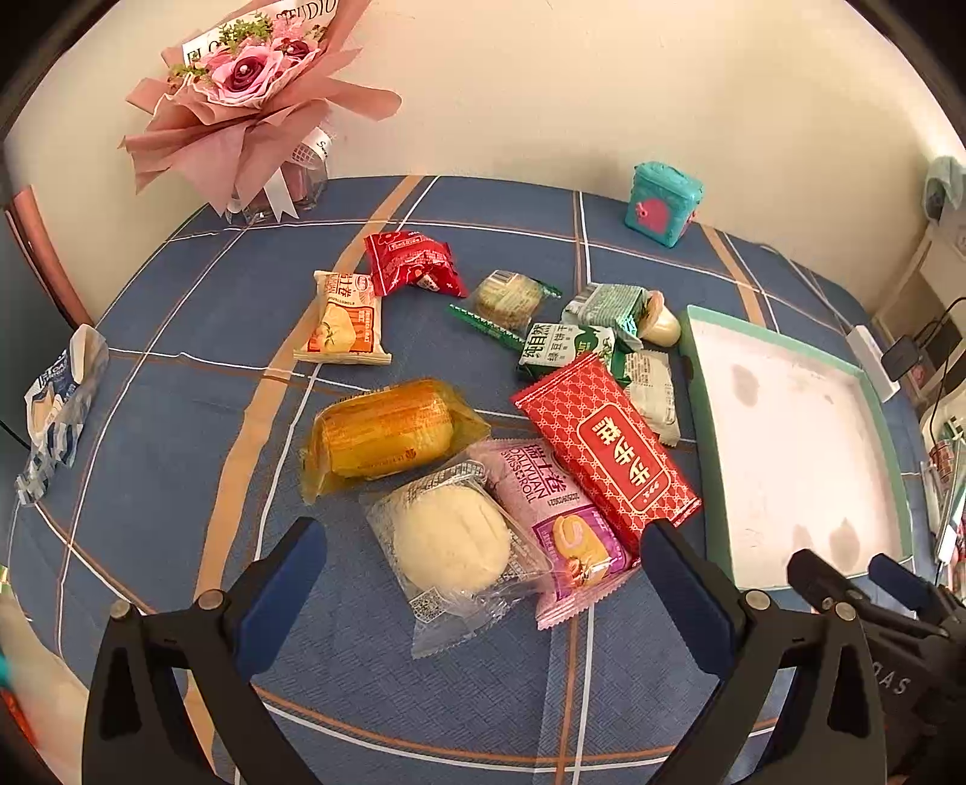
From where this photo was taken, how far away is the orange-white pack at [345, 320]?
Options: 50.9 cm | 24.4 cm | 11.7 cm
24.4 cm
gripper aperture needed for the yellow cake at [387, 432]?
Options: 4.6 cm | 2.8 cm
4.6 cm
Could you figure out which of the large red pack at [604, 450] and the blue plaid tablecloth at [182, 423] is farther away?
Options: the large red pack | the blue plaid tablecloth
the blue plaid tablecloth
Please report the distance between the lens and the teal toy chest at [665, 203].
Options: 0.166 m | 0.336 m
0.336 m
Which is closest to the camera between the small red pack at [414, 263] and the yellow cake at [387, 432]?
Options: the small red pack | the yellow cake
the yellow cake
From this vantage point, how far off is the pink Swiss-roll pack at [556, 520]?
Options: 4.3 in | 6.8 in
6.8 in
